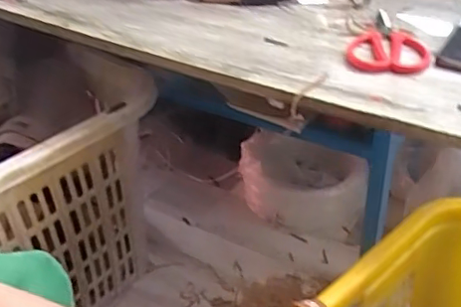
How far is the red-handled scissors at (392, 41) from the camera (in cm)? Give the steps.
Edge pixels: (367, 28), (419, 73)
Real size across the view ≈ 8.6 cm
Size in pixels = √((419 − 367)² + (73 − 28)²) = 69 px
Focal length ≈ 560 px
Depth = focal length × real size ÷ size in pixels = 560 × 8.6 ÷ 69 = 69.8 cm
